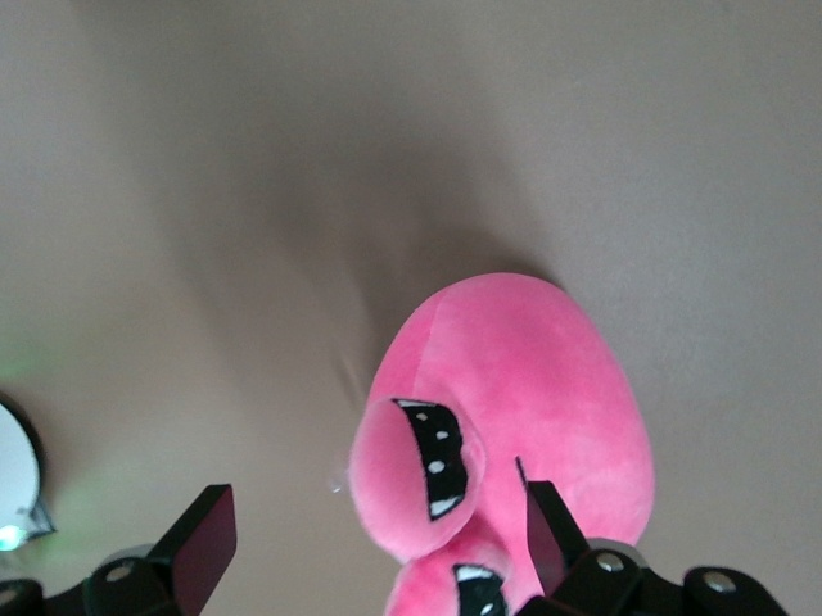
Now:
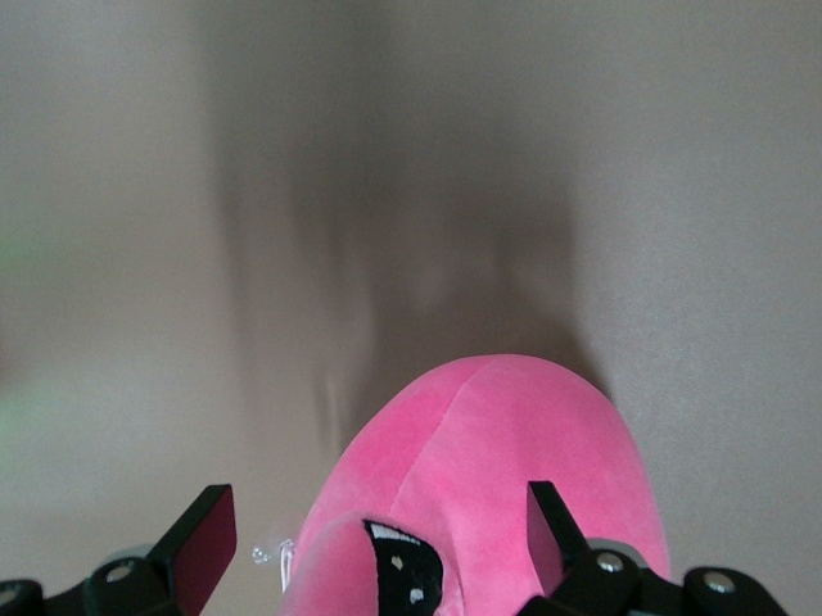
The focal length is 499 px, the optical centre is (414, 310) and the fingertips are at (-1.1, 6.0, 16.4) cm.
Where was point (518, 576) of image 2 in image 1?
[513, 413]
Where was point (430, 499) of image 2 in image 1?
[436, 383]
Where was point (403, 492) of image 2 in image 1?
[417, 384]
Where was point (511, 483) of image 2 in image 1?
[493, 351]
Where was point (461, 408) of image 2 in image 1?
[443, 317]
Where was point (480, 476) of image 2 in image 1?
[468, 355]
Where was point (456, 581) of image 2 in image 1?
[470, 427]
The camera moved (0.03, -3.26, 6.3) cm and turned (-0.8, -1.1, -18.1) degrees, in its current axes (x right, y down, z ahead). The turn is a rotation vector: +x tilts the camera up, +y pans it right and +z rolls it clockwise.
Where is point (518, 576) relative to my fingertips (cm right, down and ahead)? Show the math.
Same point in image 1: (513, 413)
Lens distortion: small
Without the rotation = (513, 413) rotated by (0.8, 1.1, 18.1) degrees = (487, 433)
Parallax in y = 433 - 576 = -143 px
Pixels from centre = 433 - 310 = 123 px
Depth = (focal length * move down - pixels from centre * move ahead) / parallax = (499 * (-3.26) - 123 * 6.3) / (-143) = (-1626.74 - 774.9) / (-143) = -2401.64 / (-143) = 16.8 cm
Right of the camera = (x - centre x) * depth / focal length = (518 - 414) * 16.8 / 499 = 3.5 cm
Down from the camera = (y - centre y) * depth / focal length = (576 - 310) * 16.8 / 499 = 9.0 cm
From the fingertips = (right, down, depth) - fingertips = (3.5, 9.0, 16.8) - (-1.1, 6.0, 16.4) = (4.6, 3.0, 0.4) cm
Would the fingertips close on that exact spot? no
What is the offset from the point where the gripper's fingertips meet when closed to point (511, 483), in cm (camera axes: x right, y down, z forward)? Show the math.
Same point in image 1: (493, 351)
Lens distortion: small
Without the rotation = (493, 351) rotated by (0.8, 1.1, 18.1) degrees = (487, 368)
Parallax in y = 368 - 483 = -115 px
Pixels from centre = 368 - 310 = 58 px
Depth = (focal length * move down - pixels from centre * move ahead) / parallax = (499 * (-3.26) - 58 * 6.3) / (-115) = (-1626.74 - 365.4) / (-115) = -1992.14 / (-115) = 17.3 cm
Right of the camera = (x - centre x) * depth / focal length = (511 - 414) * 17.3 / 499 = 3.4 cm
Down from the camera = (y - centre y) * depth / focal length = (483 - 310) * 17.3 / 499 = 6.0 cm
From the fingertips = (right, down, depth) - fingertips = (3.4, 6.0, 17.3) - (-1.1, 6.0, 16.4) = (4.5, 0.0, 0.9) cm
Would the fingertips close on that exact spot? maybe
